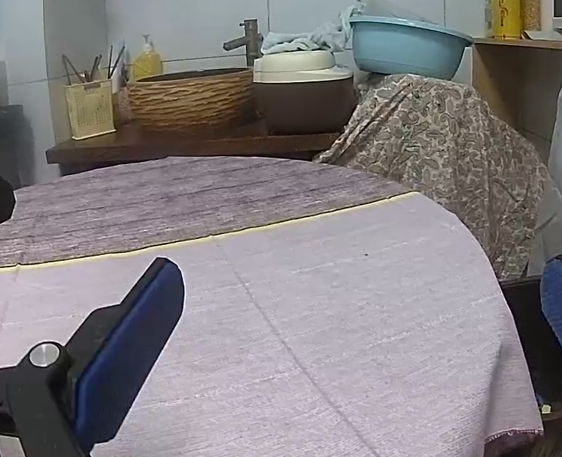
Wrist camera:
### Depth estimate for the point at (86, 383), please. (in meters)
The camera is 0.078 meters from the point at (86, 383).

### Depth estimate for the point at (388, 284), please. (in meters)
The camera is 0.406 meters from the point at (388, 284).

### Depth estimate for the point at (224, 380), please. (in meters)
The camera is 0.311 meters from the point at (224, 380).

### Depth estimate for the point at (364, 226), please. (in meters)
The camera is 0.524 meters from the point at (364, 226).

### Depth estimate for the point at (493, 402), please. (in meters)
The camera is 0.277 meters from the point at (493, 402).

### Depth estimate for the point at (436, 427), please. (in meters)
The camera is 0.247 meters from the point at (436, 427).

